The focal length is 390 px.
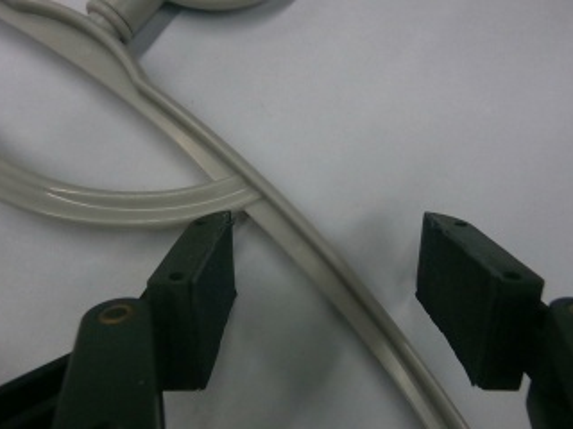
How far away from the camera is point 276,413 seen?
10.5 cm

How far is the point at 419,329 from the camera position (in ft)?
0.364

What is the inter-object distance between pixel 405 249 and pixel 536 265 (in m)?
0.042

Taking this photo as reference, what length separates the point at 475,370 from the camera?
6.9 centimetres

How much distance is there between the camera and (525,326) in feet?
0.211

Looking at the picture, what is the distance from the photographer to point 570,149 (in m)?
0.125

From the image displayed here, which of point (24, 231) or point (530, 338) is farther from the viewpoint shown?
point (24, 231)

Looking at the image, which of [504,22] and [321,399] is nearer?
[321,399]

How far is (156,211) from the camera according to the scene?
0.339 feet

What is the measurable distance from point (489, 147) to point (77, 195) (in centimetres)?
12.2

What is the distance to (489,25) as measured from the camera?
0.130m

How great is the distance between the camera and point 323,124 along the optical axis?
119 mm

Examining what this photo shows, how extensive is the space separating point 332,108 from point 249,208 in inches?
1.64

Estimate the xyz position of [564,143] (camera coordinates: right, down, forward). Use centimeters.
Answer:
(9.2, -2.3, 12.5)

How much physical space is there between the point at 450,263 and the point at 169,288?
55 mm

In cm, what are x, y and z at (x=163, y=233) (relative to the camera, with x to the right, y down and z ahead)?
(-3.3, 0.5, 10.5)

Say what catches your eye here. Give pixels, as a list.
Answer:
- hanger (339, 276)

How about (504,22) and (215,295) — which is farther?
(504,22)
